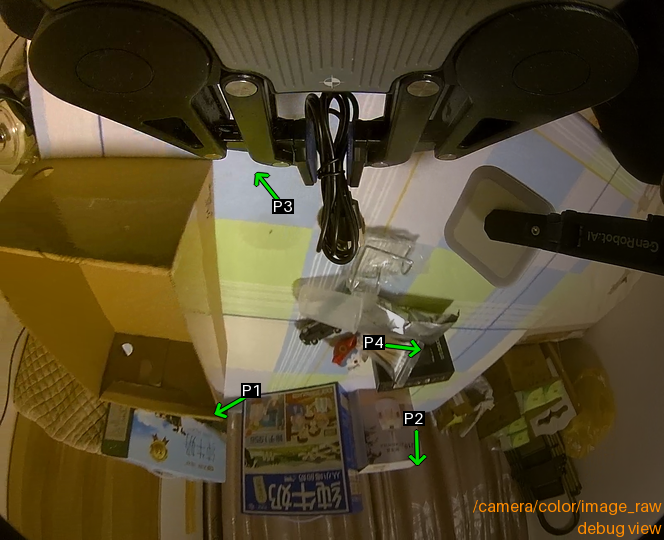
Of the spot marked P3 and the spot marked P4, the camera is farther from the spot marked P4.
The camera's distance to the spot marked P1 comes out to 15.1 in.
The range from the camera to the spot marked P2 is 56.0 in.
